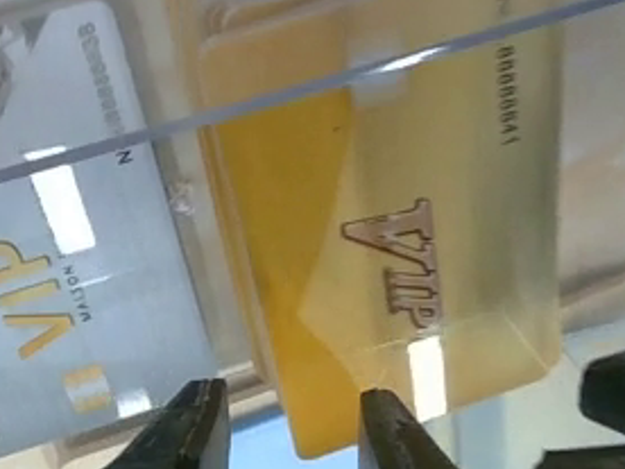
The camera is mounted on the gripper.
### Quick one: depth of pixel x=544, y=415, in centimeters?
25.5 cm

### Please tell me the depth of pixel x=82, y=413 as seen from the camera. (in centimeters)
20.2 cm

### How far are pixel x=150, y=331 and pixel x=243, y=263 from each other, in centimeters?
4.2 cm

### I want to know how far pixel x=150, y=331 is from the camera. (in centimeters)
19.7 cm

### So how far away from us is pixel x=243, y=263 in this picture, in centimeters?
16.3 cm

